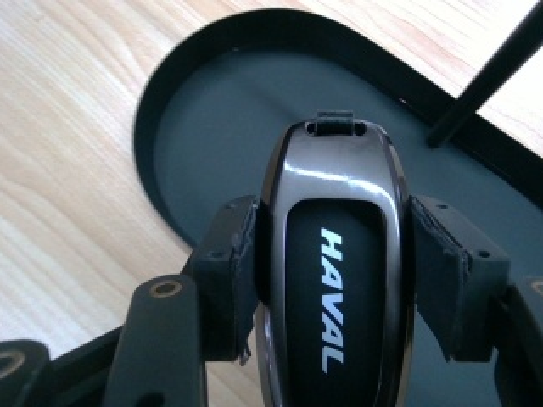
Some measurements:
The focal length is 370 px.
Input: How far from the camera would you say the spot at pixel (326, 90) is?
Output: 23.7 cm.
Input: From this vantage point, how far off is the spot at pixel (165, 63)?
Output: 21.8 cm.
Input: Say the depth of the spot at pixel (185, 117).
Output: 23.7 cm.
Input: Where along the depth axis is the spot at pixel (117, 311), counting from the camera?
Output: 21.0 cm.
